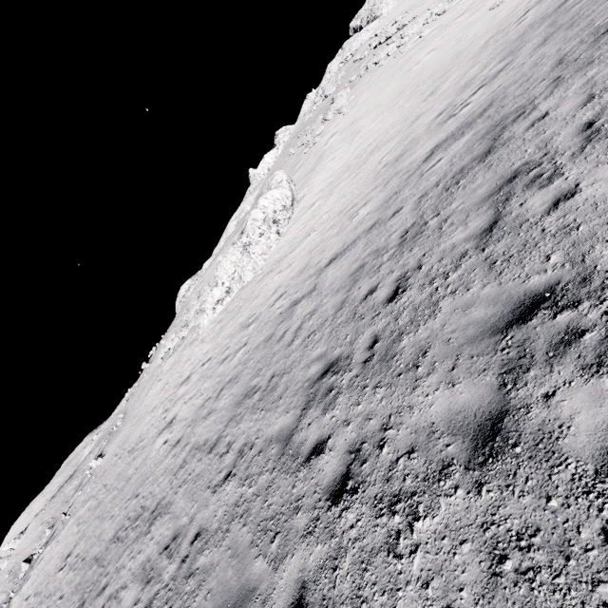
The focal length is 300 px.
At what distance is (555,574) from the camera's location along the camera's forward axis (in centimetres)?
223

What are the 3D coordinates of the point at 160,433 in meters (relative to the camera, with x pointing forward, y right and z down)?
(15.11, -7.15, 6.45)

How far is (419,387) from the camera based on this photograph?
14.7ft

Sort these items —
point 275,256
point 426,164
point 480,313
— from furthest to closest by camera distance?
point 275,256 > point 426,164 > point 480,313

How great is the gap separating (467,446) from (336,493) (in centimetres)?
203

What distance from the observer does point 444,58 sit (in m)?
20.4

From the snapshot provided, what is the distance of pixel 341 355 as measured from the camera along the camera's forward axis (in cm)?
691

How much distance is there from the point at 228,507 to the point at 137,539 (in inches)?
213

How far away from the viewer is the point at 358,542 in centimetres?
362

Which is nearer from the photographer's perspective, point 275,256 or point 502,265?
point 502,265

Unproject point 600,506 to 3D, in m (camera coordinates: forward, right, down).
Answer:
(2.28, 2.22, 1.52)

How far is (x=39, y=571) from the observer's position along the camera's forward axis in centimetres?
1697

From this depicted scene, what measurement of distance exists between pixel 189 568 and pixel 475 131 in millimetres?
14327

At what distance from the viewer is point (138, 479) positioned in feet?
44.1

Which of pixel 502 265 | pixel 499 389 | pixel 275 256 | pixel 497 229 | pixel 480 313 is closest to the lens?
pixel 499 389

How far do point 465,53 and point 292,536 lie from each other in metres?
25.2

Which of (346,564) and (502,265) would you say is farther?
(502,265)

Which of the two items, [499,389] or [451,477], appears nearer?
[451,477]

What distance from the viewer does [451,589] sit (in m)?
2.65

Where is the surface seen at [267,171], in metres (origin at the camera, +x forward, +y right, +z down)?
(42.75, -5.14, -18.64)

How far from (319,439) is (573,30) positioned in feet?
50.3

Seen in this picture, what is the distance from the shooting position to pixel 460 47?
19609 millimetres

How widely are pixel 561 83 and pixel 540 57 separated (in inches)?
168
